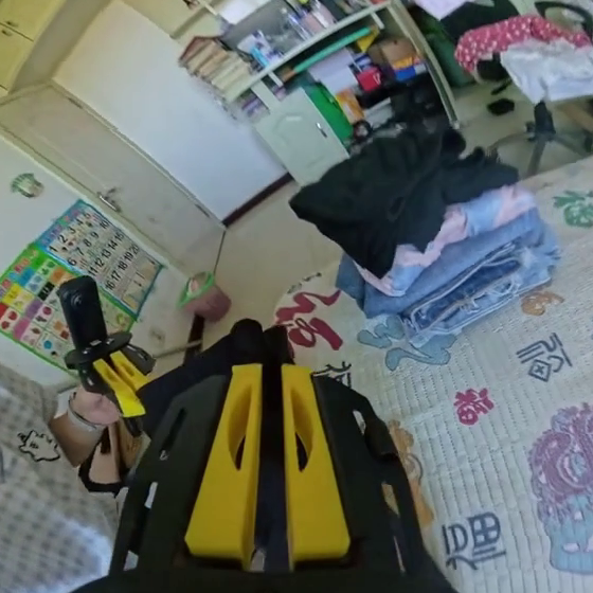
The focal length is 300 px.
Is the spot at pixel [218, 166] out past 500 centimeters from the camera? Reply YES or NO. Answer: NO.
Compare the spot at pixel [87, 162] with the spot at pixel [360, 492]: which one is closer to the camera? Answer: The spot at pixel [360, 492] is nearer the lens.
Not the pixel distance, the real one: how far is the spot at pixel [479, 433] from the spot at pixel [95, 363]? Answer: Best guess: 44.9 centimeters.
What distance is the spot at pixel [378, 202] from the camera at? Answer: I'd say 32.4 centimeters.
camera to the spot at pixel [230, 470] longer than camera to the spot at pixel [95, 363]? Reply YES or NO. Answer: NO.
